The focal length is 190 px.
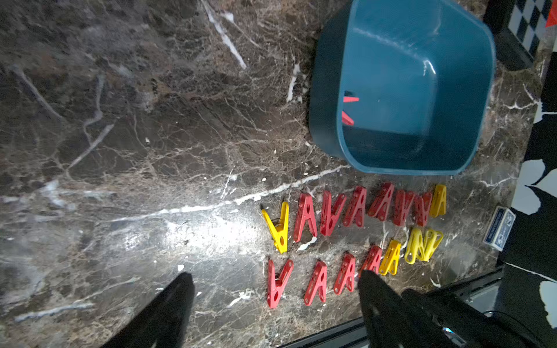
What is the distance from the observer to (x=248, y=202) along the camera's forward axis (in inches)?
8.39

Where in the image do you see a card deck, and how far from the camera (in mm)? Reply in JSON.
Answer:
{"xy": [498, 229], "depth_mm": 460}

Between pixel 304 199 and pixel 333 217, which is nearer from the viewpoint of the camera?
pixel 304 199

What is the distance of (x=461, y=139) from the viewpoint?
0.269 meters

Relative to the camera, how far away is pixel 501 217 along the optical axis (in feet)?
1.514

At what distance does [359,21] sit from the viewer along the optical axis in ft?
0.726

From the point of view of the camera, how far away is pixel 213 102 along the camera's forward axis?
0.601 feet

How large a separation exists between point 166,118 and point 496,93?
1.949ft

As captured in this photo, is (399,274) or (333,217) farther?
(399,274)

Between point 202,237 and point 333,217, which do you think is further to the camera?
point 333,217

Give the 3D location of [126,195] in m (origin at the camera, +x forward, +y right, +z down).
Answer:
(0.167, -0.126, 0.022)

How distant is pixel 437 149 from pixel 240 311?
0.342 meters

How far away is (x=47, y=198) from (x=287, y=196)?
0.207 m

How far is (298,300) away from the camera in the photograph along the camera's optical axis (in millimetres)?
267

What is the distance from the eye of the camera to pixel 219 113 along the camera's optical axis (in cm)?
18.7

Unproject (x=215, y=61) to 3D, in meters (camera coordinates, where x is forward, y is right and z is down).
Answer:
(0.178, -0.052, -0.092)

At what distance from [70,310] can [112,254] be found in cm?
5.2

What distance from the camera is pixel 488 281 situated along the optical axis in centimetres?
52.4
